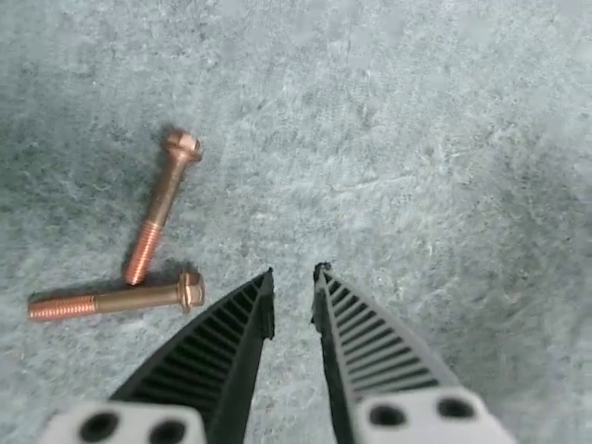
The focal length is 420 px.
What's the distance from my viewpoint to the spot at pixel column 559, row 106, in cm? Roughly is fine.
27
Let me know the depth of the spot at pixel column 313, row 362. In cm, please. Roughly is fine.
21
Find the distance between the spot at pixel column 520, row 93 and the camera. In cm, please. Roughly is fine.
26
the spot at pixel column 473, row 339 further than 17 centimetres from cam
Yes
